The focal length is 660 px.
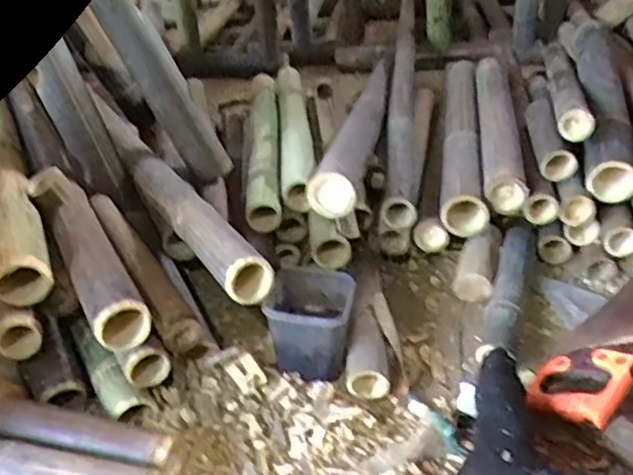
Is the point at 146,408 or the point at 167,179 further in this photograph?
the point at 167,179

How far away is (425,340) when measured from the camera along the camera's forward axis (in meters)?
0.98

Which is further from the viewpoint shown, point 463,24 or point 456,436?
point 463,24

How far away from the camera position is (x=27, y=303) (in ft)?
2.77

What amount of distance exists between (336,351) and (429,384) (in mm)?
136

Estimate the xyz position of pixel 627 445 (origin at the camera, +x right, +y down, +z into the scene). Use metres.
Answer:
(0.354, 0.237, 0.753)

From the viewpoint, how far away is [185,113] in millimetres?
1130

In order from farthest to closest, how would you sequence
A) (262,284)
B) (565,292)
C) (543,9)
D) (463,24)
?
(463,24), (543,9), (565,292), (262,284)

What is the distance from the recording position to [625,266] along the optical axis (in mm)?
1088

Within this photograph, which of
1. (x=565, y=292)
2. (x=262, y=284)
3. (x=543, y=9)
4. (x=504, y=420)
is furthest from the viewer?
(x=543, y=9)

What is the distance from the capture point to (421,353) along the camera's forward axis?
952 millimetres

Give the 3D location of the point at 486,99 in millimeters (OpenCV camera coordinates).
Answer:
(332, -270, 1293)

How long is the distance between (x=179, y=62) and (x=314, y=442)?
152.1 cm

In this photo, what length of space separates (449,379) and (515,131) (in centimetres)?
51.1

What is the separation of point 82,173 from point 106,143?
0.09m

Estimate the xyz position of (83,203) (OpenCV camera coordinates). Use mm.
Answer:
(-369, -54, 1048)

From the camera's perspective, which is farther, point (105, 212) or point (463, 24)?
point (463, 24)

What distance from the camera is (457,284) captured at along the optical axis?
1054 millimetres

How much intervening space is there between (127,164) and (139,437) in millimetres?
542

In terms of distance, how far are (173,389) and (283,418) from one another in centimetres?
15.8

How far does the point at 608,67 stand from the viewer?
1.26m

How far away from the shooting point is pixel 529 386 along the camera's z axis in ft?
2.85

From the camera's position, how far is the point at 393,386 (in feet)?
2.83
